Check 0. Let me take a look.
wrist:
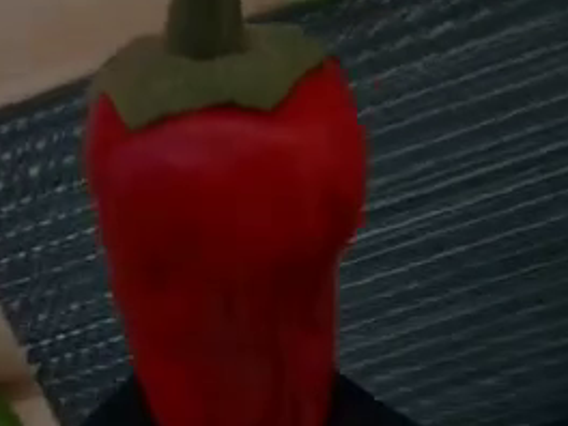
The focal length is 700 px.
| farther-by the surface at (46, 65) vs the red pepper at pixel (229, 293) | 10.5 cm |
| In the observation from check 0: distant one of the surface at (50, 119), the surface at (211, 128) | the surface at (50, 119) |
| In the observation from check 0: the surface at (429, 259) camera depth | 22.1 cm |
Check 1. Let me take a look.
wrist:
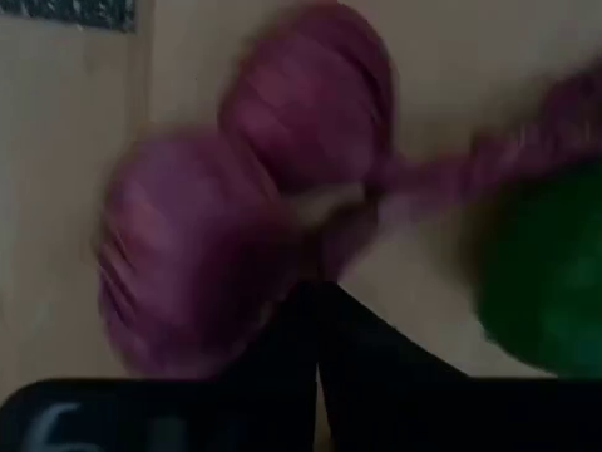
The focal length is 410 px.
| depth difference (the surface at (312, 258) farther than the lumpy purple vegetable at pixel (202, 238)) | 2.1 cm |
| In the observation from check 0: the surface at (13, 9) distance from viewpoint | 17.5 cm |
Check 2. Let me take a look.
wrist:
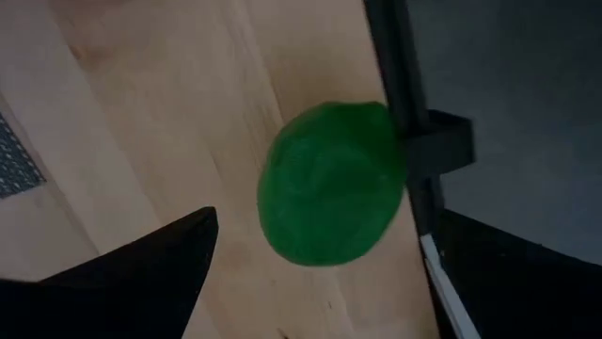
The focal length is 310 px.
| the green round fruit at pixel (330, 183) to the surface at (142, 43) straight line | 12.2 cm |
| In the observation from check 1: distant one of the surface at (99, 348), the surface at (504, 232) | the surface at (99, 348) |
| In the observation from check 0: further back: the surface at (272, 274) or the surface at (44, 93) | the surface at (44, 93) |
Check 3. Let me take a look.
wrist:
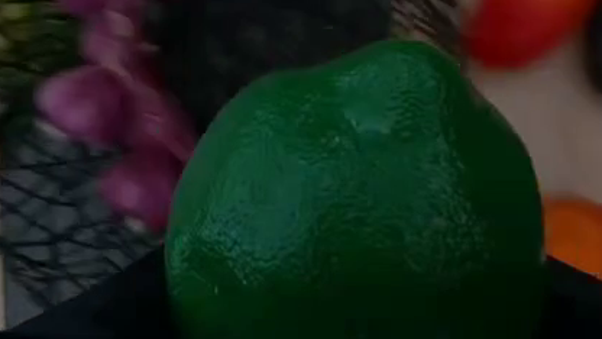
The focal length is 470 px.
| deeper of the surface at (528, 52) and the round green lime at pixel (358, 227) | the surface at (528, 52) |
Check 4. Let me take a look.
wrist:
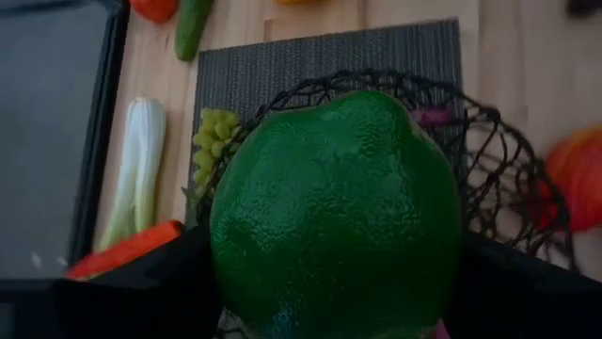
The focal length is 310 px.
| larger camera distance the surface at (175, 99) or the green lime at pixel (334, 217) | the surface at (175, 99) |
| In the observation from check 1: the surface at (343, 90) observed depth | 11.9 cm |
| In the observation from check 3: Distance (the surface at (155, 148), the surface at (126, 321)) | 23.5 cm |
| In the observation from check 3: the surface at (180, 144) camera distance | 28.6 cm |
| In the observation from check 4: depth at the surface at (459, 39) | 36.5 cm |
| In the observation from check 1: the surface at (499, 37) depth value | 13.5 cm |
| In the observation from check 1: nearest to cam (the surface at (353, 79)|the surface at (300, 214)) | the surface at (353, 79) |
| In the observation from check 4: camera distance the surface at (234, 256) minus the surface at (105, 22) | -43.8 cm |
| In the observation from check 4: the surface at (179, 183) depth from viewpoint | 43.1 cm |
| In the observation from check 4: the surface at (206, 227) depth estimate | 8.4 cm |
